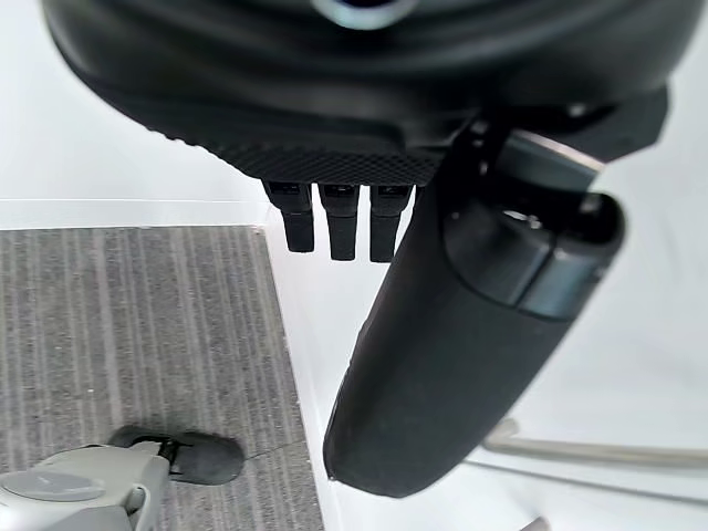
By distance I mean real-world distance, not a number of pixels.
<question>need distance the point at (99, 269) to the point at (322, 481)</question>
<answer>~519mm.</answer>
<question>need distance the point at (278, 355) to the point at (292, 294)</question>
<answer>~132mm.</answer>
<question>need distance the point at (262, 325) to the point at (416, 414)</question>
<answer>~618mm.</answer>
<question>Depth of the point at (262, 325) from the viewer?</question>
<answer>~632mm.</answer>
